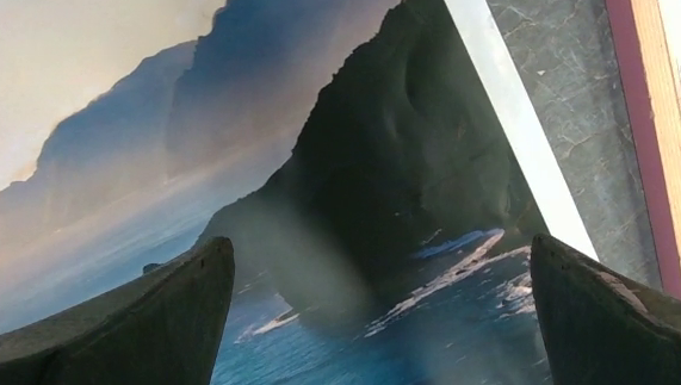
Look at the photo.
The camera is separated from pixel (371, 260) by 24 cm.
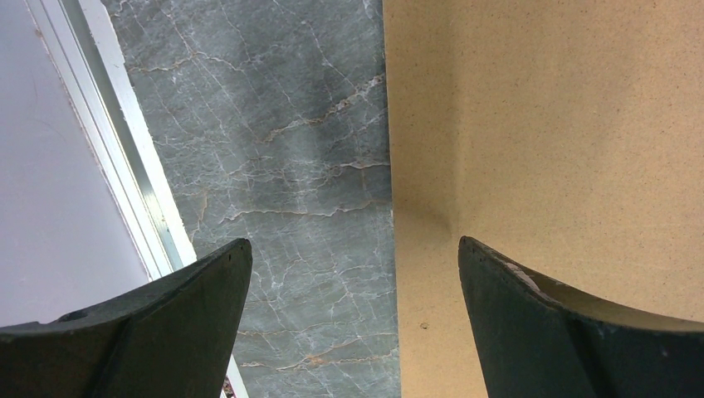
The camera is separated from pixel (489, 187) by 15 cm.
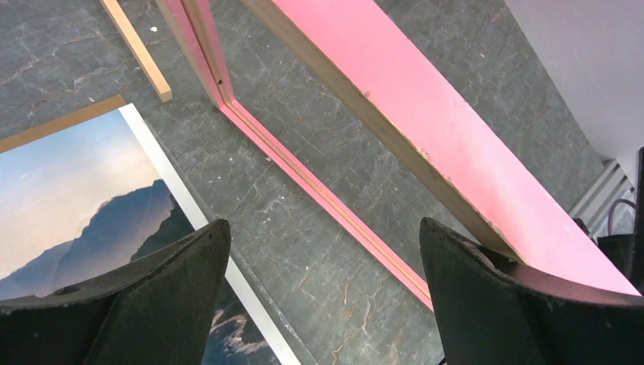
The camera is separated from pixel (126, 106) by 35 cm.
